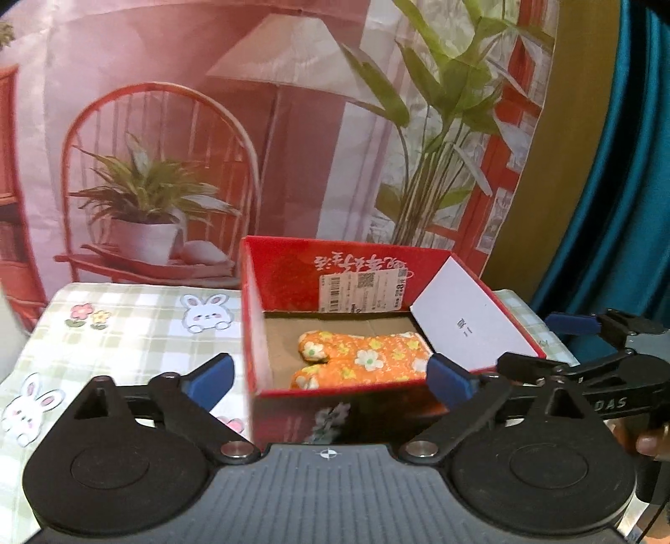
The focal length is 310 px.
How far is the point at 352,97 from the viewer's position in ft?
1.434

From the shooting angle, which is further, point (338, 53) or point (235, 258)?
point (235, 258)

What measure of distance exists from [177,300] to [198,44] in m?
0.413

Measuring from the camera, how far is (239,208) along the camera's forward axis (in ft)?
1.724

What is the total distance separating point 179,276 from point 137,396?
0.553m

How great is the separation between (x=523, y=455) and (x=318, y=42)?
52.7cm

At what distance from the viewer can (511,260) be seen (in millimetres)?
679

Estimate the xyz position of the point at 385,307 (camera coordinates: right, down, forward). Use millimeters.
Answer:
(86, 43, 478)

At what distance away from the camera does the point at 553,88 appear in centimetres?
43.2

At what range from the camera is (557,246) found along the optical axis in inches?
26.82

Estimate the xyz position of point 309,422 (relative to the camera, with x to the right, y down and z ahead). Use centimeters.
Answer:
(-1.6, 11.1, 22.3)

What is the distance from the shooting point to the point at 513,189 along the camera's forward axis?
557 mm

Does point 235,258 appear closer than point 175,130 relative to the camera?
No

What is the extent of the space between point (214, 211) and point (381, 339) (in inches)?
14.21

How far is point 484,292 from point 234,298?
37.2cm

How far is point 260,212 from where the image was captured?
1.756 feet

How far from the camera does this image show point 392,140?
0.486 meters

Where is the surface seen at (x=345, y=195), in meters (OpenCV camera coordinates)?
(0.028, -0.150, 0.535)

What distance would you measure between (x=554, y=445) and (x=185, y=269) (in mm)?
624

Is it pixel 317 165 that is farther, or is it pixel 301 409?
pixel 317 165

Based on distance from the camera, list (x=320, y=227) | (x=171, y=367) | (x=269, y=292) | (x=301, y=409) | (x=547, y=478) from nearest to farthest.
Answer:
(x=547, y=478), (x=301, y=409), (x=171, y=367), (x=269, y=292), (x=320, y=227)

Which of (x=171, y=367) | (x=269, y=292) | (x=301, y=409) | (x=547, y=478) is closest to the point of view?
(x=547, y=478)

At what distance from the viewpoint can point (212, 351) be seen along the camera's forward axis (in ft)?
1.221
